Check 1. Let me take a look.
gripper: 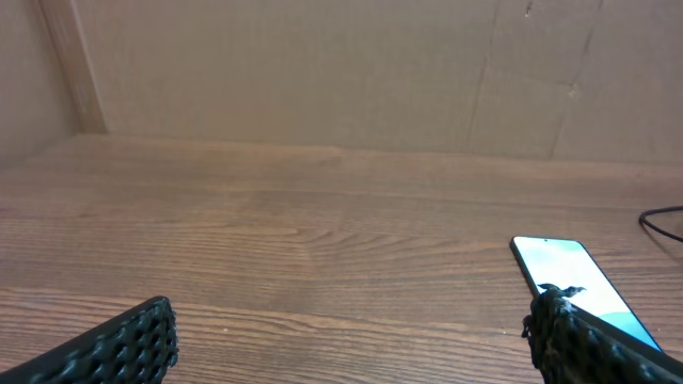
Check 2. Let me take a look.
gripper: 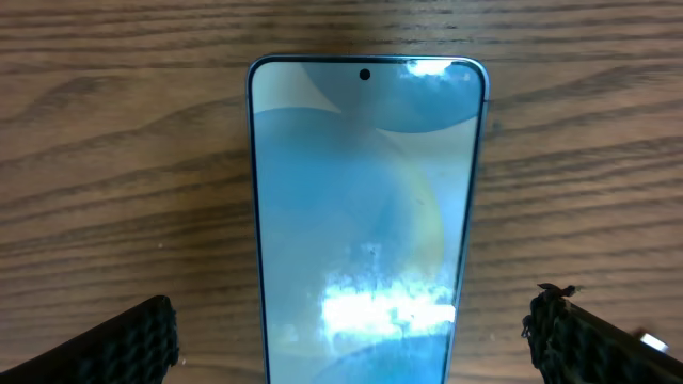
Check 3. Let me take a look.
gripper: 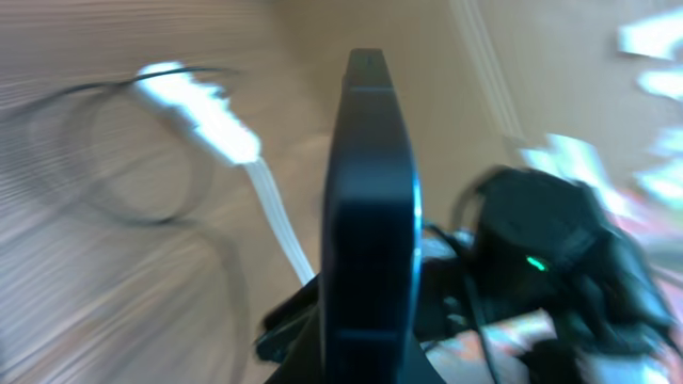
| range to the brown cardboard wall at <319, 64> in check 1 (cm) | 56 |
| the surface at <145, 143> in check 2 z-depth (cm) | 13 |
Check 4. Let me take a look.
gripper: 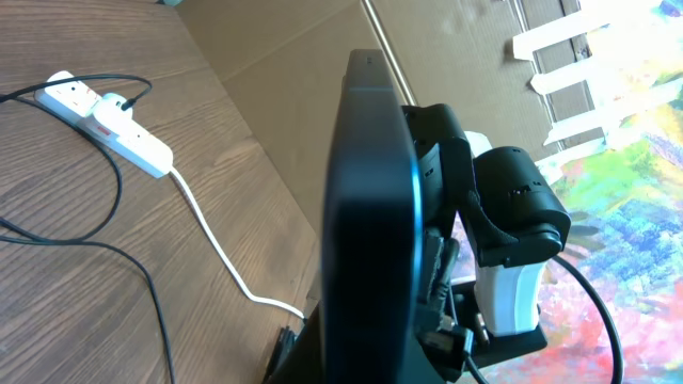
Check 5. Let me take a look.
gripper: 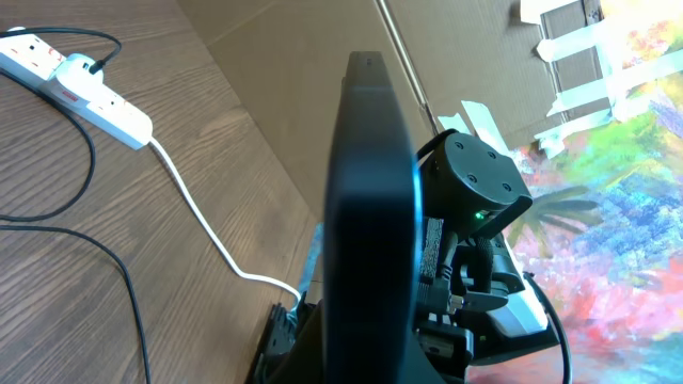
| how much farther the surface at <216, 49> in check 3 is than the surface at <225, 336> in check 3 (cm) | 18 |
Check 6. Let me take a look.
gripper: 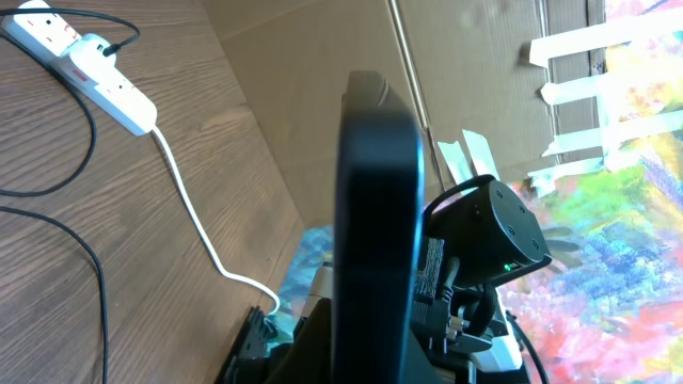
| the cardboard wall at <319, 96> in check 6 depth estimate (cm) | 92 |
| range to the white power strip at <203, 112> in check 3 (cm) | 53 |
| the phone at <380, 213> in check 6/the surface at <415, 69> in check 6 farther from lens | surface at <415, 69> in check 6 |
